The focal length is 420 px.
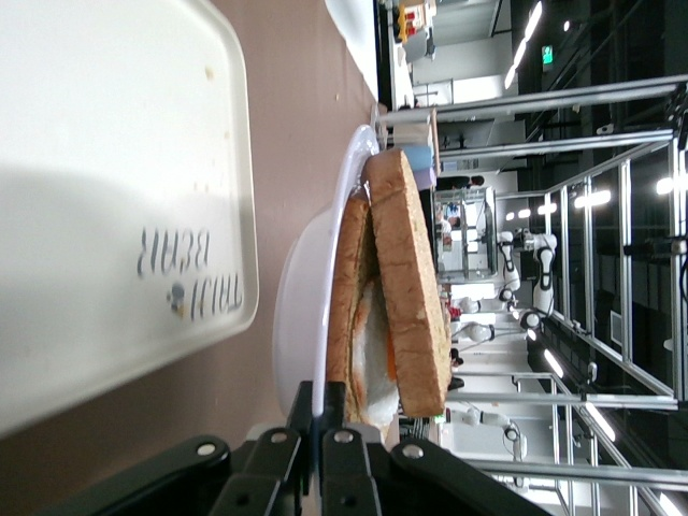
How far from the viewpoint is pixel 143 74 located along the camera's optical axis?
26.7cm

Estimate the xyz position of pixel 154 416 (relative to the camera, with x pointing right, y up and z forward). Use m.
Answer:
(-0.123, -0.098, 0.263)

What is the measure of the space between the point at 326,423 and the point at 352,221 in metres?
0.093

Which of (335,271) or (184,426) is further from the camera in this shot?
(184,426)

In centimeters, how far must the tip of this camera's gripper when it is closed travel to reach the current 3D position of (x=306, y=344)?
3.0

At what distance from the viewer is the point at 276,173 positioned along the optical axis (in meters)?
0.481

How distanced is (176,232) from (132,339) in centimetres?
8.1

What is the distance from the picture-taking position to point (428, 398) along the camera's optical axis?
182mm

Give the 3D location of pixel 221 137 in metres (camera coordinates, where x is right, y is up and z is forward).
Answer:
(-0.108, 0.108, 0.358)

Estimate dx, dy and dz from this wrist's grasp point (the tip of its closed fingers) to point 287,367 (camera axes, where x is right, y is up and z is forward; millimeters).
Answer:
(-14, 19, 8)

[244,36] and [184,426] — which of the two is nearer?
[184,426]

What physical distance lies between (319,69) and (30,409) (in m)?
0.630

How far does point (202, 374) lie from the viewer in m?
0.316

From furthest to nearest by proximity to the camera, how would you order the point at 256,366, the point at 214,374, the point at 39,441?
the point at 256,366 → the point at 214,374 → the point at 39,441

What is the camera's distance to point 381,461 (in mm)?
115

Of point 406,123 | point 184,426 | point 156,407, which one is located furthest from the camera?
point 406,123

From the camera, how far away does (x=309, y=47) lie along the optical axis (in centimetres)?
62.9

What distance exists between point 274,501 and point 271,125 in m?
0.444

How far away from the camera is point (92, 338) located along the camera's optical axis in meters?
0.219

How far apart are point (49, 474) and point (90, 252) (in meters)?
0.109

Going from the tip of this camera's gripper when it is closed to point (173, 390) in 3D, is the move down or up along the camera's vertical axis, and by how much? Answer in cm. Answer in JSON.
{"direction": "down", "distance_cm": 2.5}

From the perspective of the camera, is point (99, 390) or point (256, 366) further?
point (256, 366)

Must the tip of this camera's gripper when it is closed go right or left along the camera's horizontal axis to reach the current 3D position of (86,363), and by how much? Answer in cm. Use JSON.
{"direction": "left", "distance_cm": 12.5}

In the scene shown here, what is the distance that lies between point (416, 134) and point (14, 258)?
109.6 centimetres

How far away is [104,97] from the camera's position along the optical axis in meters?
0.236

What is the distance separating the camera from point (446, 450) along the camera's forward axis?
0.112 metres

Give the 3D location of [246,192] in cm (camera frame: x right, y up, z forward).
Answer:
(-9.3, 6.4, 38.4)
